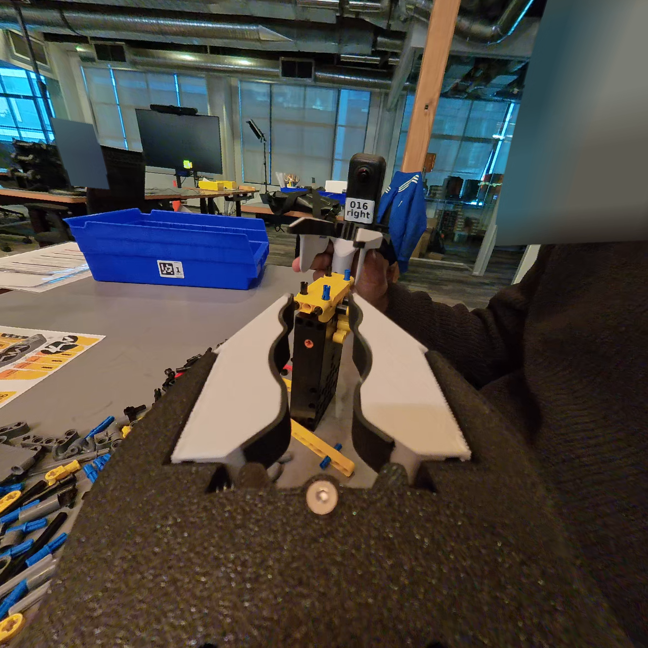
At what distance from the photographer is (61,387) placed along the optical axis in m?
0.250

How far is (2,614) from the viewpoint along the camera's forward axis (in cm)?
12.1

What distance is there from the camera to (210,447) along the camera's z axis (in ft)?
0.212

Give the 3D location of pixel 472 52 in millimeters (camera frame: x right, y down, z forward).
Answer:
(1684, -3079, 3079)

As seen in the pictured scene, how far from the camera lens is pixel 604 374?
195 mm

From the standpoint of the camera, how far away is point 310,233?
0.280 metres

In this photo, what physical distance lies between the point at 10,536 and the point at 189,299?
1.130 ft

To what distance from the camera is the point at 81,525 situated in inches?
2.02

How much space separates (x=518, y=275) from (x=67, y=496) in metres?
3.377

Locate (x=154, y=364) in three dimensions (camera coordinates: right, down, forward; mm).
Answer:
(-181, 43, 290)

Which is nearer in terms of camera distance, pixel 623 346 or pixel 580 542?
pixel 580 542

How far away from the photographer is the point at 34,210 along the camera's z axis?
5.789 ft

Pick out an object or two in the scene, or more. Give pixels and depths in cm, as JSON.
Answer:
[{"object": "grey table", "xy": [142, 314], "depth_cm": 38.6}, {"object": "yellow beam", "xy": [322, 452], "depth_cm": 20.7}, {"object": "blue bin", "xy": [168, 245], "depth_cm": 44.9}]

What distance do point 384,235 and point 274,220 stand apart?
5.186 ft

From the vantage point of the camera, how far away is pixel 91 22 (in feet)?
13.358

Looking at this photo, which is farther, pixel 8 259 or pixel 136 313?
pixel 8 259

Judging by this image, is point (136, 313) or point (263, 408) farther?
point (136, 313)

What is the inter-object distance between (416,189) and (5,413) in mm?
2293
